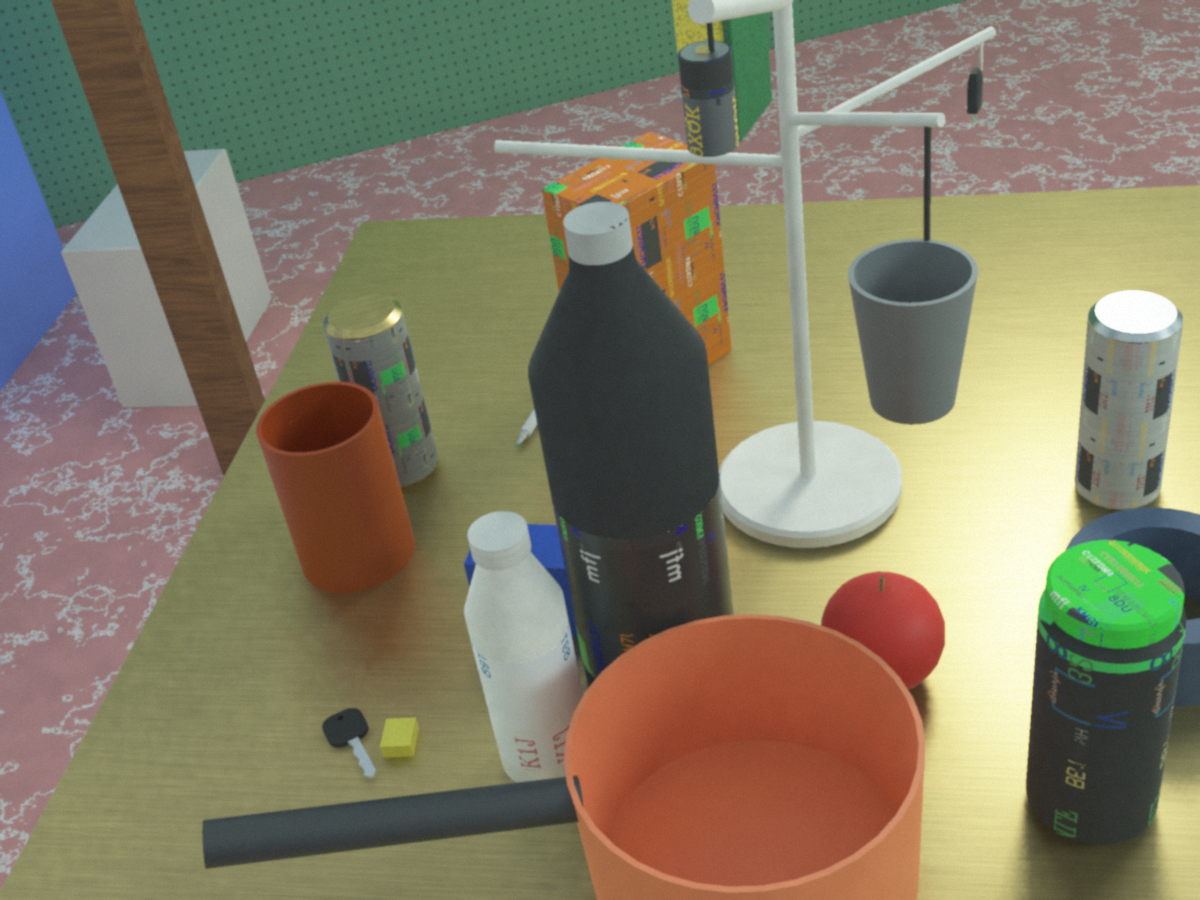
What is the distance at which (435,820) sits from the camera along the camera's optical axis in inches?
26.66

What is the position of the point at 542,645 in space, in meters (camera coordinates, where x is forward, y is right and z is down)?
(0.754, -0.029, 0.100)

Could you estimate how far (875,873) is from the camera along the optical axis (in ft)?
2.16

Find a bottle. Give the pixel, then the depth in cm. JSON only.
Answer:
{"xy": [521, 648], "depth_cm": 75.0}

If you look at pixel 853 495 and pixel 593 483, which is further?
pixel 853 495

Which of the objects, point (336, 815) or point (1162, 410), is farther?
point (1162, 410)

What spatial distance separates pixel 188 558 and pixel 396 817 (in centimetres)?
40.0

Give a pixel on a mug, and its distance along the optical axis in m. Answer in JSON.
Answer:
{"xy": [337, 485], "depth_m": 0.913}

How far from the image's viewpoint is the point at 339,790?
0.83 meters

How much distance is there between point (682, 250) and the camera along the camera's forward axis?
1.05 meters

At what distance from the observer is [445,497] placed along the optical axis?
1032 mm

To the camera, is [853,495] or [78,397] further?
[78,397]

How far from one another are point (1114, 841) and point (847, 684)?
0.15 meters

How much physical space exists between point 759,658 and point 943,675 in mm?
129

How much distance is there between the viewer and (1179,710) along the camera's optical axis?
2.630 feet

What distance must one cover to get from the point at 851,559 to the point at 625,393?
29.9 cm

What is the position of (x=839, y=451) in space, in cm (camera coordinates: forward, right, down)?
(99.3, 16.1, 0.1)

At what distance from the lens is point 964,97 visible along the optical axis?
3.46 metres

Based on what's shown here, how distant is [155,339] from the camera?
9.000 feet
